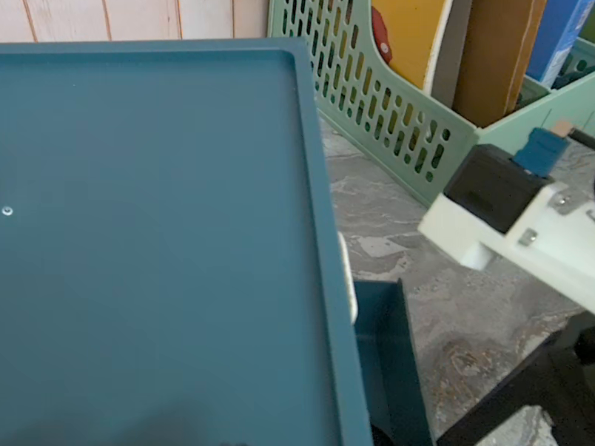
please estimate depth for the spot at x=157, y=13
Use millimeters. Roughly 455 mm.
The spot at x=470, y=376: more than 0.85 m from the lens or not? Nope.
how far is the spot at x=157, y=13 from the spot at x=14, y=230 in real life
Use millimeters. Roughly 374 mm.
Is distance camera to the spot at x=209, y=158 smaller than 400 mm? Yep.
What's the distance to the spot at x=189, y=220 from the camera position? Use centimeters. Roughly 14.8 cm.
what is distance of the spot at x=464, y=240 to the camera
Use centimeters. Roughly 23.0 cm.
